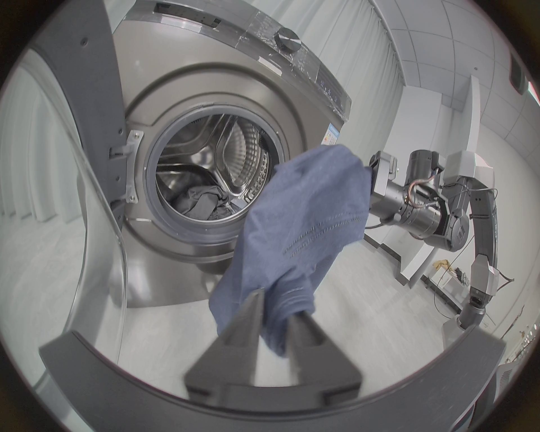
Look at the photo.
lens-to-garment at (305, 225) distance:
0.121 m
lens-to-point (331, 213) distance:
0.121 m
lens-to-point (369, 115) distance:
1.264 m
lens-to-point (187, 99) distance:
0.185 m
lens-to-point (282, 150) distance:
0.337 m
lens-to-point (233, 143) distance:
0.558 m
